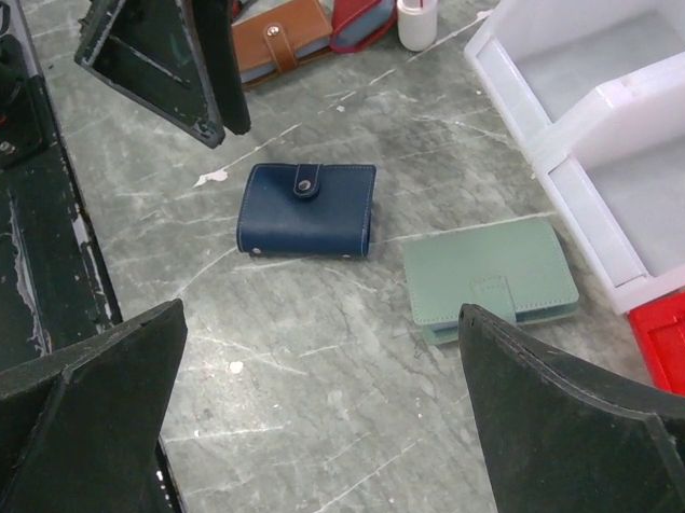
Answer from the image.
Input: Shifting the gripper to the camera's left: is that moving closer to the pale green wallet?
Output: no
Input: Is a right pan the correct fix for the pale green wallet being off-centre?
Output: yes
